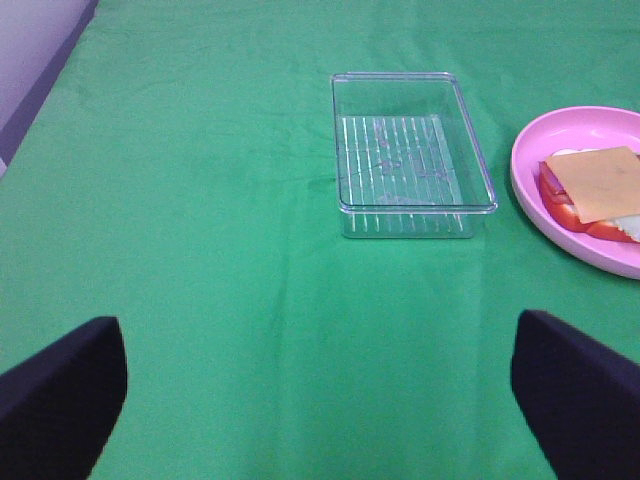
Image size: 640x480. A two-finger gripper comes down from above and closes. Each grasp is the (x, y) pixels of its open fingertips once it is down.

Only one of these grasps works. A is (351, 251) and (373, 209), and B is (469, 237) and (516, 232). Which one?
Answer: A

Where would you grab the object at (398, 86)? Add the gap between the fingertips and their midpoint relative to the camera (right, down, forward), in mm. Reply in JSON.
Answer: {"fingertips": [[444, 163], [487, 162]], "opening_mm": 42, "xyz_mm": [146, -55, 488]}

